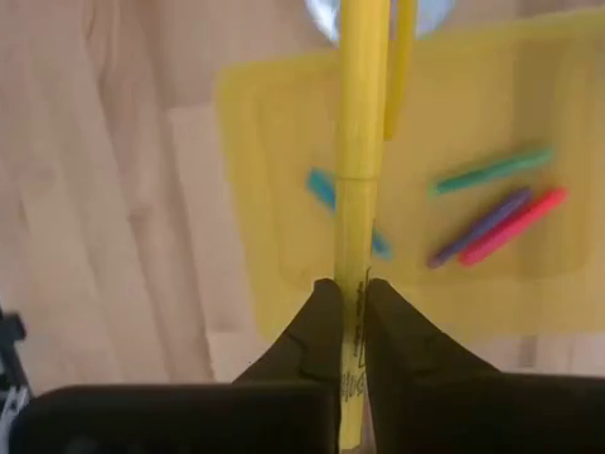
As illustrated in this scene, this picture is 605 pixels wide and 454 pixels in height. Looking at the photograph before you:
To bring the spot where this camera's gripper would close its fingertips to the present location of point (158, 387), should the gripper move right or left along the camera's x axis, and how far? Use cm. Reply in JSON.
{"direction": "left", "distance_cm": 2.4}

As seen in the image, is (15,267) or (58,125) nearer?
(58,125)

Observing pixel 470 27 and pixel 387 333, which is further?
pixel 470 27

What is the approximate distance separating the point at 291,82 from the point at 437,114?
0.344ft

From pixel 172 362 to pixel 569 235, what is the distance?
0.35 meters

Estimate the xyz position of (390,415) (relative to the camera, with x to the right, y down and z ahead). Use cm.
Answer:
(1.6, 3.4, 7.2)

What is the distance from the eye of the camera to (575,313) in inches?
12.42

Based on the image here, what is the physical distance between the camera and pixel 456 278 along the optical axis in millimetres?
318

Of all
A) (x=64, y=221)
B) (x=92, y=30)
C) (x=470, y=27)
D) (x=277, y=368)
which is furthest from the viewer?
(x=64, y=221)

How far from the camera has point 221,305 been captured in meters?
0.35

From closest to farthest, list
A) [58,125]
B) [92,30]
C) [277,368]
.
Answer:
[277,368] < [92,30] < [58,125]

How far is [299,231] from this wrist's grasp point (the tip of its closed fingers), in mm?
216

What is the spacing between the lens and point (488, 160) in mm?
289

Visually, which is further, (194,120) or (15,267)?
(15,267)

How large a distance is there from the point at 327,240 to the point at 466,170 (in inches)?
4.54

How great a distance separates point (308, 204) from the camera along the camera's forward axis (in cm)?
31.6

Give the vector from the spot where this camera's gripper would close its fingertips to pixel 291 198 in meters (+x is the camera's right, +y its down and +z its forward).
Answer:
(-0.020, -0.041, 0.207)

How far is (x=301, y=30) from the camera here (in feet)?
0.92

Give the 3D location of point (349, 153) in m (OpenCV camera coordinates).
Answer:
(0.011, -0.017, 0.093)

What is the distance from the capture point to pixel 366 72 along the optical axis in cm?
8.8

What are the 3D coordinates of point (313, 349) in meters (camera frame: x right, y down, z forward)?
(0.002, 0.020, 0.068)

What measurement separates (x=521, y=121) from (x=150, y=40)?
267 mm

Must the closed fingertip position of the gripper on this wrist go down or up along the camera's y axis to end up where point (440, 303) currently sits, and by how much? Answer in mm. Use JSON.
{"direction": "down", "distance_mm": 42}

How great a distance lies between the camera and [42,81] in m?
0.31

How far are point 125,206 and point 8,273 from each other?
13.8 centimetres

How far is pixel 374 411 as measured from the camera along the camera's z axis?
8.3cm

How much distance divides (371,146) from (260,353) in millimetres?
305
